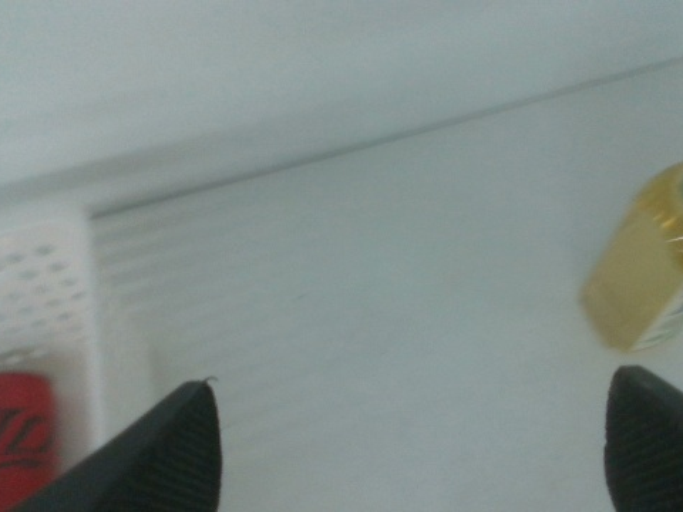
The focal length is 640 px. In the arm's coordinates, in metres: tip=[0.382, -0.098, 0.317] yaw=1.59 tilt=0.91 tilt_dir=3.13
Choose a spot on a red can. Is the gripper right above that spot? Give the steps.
Red can: pixel (0, 441)
Where the gripper would land: below the picture
Error right in the picture ≈ -0.208 m
Error up in the picture ≈ 0.060 m
Picture right, in the arm's axes = (cos(yaw), sin(yaw)) = (cos(1.59), sin(1.59)) = (-0.019, 1.000)
Picture up, in the arm's axes = (-sin(yaw), cos(yaw)) = (-1.000, -0.019)
Move = error right · picture right + error up · picture up = -0.208 · (-0.019, 1.000) + 0.060 · (-1.000, -0.019) = (-0.056, -0.209) m
New position = tip + move = (0.382, -0.098) + (-0.056, -0.209) = (0.326, -0.307) m
Length of the move = √((-0.056)² + (-0.209)²) = 0.216 m
Lined up (within 0.02 m)? 0.216 ≥ 0.02, so no
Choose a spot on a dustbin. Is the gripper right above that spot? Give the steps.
Dustbin: pixel (34, 285)
Where the gripper would land: below the picture
Error right in the picture ≈ -0.194 m
Error up in the picture ≈ 0.138 m
Picture right, in the arm's axes = (cos(yaw), sin(yaw)) = (cos(1.59), sin(1.59)) = (-0.019, 1.000)
Picture up, in the arm's axes = (-sin(yaw), cos(yaw)) = (-1.000, -0.019)
Move = error right · picture right + error up · picture up = -0.194 · (-0.019, 1.000) + 0.138 · (-1.000, -0.019) = (-0.134, -0.197) m
New position = tip + move = (0.382, -0.098) + (-0.134, -0.197) = (0.248, -0.295) m
Length of the move = √((-0.134)² + (-0.197)²) = 0.238 m
Lined up (within 0.02 m)? 0.238 ≥ 0.02, so no
